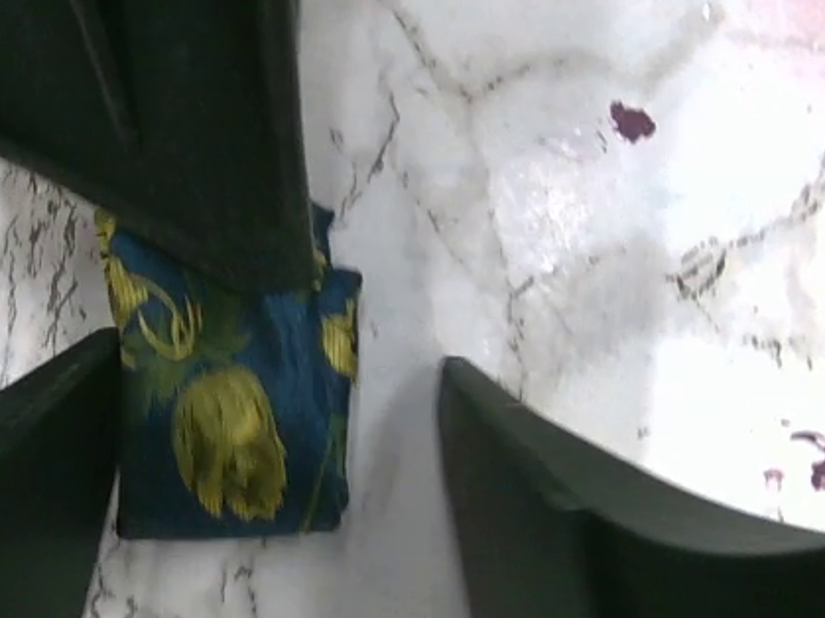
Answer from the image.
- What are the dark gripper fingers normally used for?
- They are used for grasping and holding objects.
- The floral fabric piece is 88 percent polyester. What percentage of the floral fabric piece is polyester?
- 88 percent
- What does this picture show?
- A small piece of dark blue fabric with yellow flowers lies on a white, marble-patterned surface among dark gripper parts.
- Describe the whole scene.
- A close-up view looks onto a white surface with grey, marble-like veins and a few dark reddish marks. On the left is a blue, roughly rectangular piece of cloth with a yellow floral pattern. Dark gripper parts reach in from the top left and the lower edges, and some of them are blurred.
